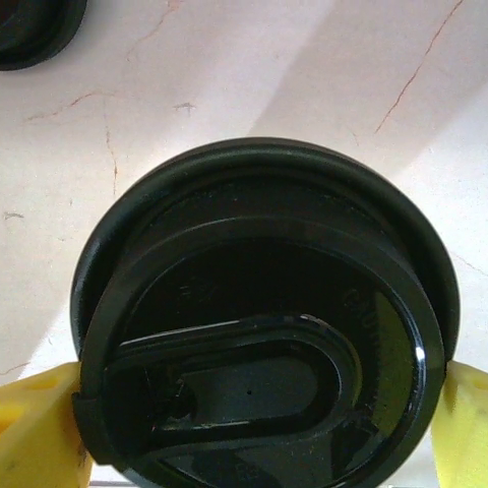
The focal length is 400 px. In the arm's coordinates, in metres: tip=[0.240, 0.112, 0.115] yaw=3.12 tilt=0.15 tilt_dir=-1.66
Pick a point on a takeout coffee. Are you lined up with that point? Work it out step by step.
Takeout coffee: pixel (261, 315)
Going straight down, the gripper lands at: (265, 386)
Error right in the picture ≈ 0.000 m
Error up in the picture ≈ 0.023 m
Picture right, in the arm's axes = (cos(yaw), sin(yaw)) = (cos(3.12), sin(3.12)) = (-1.000, 0.022)
Picture up, in the arm's axes = (-sin(yaw), cos(yaw)) = (-0.022, -1.000)
Move = error right · picture right + error up · picture up = 0.000 · (-1.000, 0.022) + 0.023 · (-0.022, -1.000) = (-0.001, -0.023) m
Goal = tip + move = (0.240, 0.112) + (-0.001, -0.023) = (0.239, 0.089) m
Distance to move = √((-0.001)² + (-0.023)²) = 0.023 m
Lined up (within 0.02 m)? 0.023 ≥ 0.02, so no
